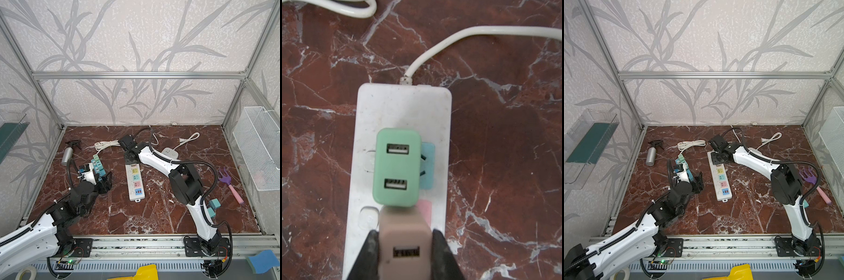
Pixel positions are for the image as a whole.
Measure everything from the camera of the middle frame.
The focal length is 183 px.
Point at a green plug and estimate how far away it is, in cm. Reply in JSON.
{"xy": [397, 168], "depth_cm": 10.0}
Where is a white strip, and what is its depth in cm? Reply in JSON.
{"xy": [403, 106], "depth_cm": 14.9}
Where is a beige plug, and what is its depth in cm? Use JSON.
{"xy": [404, 224], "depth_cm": 8.6}
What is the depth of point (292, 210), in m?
0.179
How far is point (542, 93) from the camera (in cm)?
17.4
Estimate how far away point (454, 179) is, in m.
0.173
